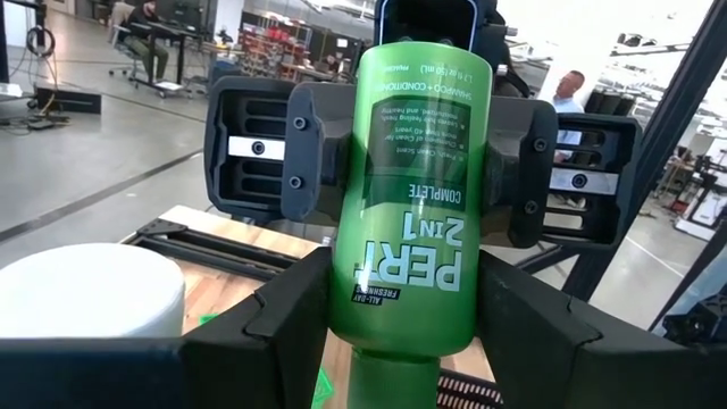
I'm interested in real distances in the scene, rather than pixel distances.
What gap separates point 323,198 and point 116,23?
6.51 m

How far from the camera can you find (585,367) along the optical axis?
0.06 meters

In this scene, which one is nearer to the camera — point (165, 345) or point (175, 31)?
point (165, 345)

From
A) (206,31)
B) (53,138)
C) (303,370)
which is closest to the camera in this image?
(303,370)

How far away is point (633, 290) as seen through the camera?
125.46 inches

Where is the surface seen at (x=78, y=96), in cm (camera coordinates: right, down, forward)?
(-322.2, -126.1, 409.2)

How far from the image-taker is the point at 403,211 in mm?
91

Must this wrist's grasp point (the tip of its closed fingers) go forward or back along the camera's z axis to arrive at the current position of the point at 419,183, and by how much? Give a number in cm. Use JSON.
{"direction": "back", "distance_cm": 1.7}

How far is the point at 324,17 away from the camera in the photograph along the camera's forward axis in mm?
4560

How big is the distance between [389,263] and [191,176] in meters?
3.60

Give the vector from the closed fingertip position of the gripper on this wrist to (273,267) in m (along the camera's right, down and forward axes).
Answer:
(-0.179, 0.090, 0.565)

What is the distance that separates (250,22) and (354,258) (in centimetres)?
538.6

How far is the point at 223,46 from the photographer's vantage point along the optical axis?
15.787ft

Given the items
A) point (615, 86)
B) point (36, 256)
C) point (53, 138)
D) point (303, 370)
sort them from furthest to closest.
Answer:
point (615, 86)
point (53, 138)
point (36, 256)
point (303, 370)

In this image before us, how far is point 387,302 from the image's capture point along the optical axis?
88mm

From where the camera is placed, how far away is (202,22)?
15.937 feet

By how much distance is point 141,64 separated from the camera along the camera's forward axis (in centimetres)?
521.8

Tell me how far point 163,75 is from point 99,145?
7.444ft

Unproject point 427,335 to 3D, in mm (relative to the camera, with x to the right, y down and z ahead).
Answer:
(15, 30, 86)

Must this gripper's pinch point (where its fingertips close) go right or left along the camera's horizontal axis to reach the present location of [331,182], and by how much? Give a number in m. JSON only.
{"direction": "left", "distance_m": 0.019}

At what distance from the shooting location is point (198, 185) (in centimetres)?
318.3

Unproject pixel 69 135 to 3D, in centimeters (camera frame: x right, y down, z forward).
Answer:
(-280.2, -68.6, 344.9)

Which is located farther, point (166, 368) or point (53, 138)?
point (53, 138)

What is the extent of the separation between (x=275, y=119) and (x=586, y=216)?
0.15 m

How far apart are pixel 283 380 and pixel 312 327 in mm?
19

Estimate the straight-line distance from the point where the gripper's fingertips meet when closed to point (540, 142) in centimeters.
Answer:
8.2

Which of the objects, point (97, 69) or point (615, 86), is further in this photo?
point (97, 69)
